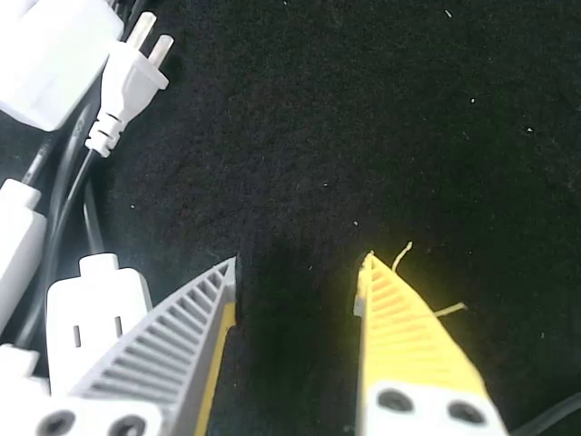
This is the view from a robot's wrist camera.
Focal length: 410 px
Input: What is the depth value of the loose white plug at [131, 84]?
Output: 14.5 centimeters
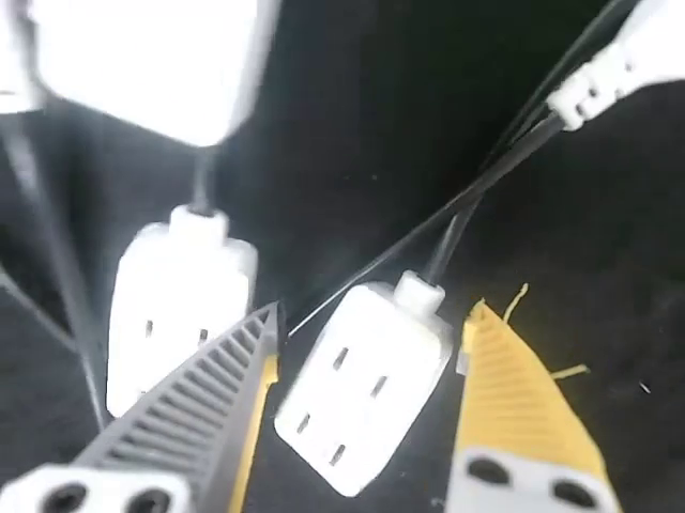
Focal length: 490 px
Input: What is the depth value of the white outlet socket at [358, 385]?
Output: 13.3 centimeters
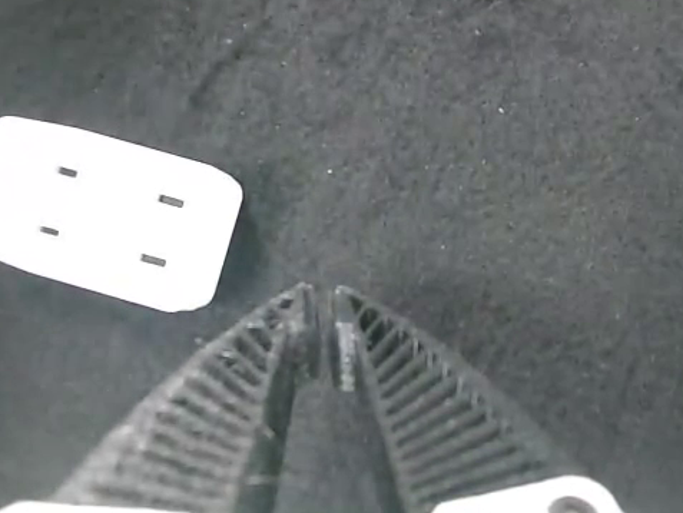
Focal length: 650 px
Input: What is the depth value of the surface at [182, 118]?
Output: 15.1 centimeters
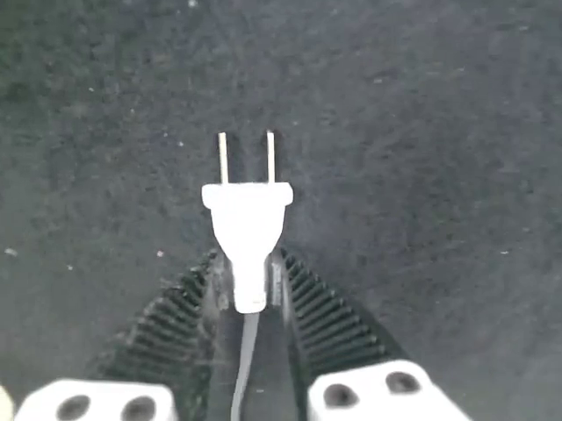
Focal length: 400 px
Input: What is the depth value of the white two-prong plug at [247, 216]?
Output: 10.9 centimeters
